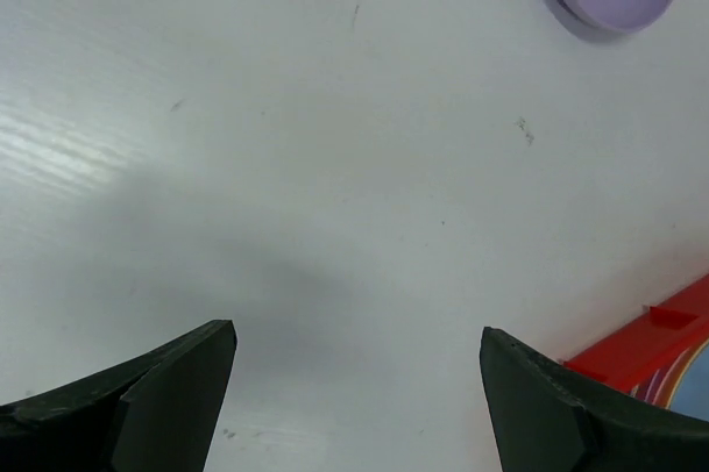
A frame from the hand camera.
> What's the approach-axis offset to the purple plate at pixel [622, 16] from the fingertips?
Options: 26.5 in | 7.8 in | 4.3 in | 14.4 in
14.4 in
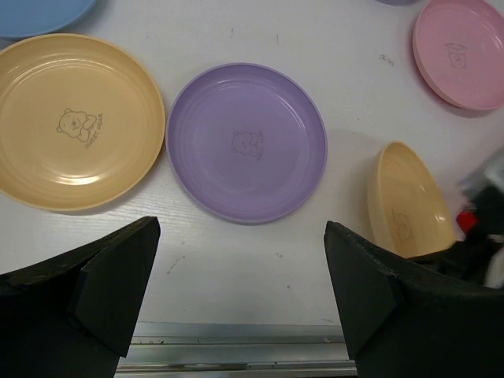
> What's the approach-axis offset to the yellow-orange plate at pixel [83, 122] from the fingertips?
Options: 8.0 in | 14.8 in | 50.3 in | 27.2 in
8.0 in
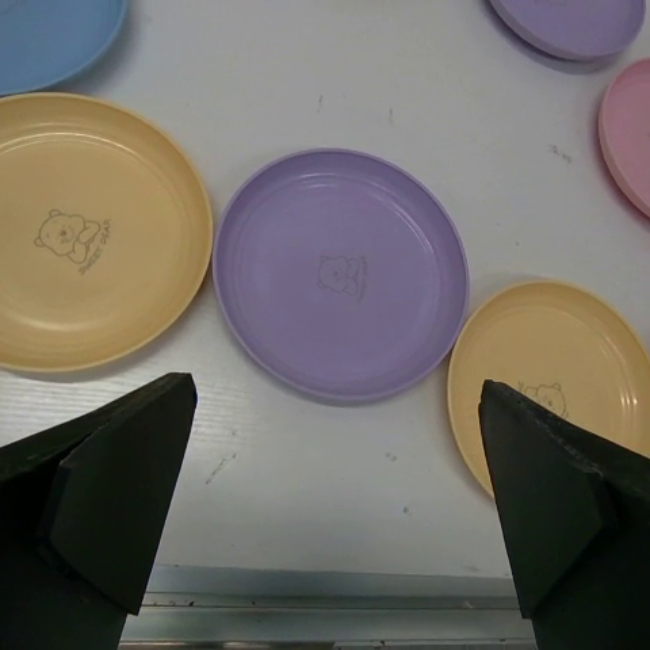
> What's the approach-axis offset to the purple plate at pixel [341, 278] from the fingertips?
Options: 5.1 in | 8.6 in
8.6 in
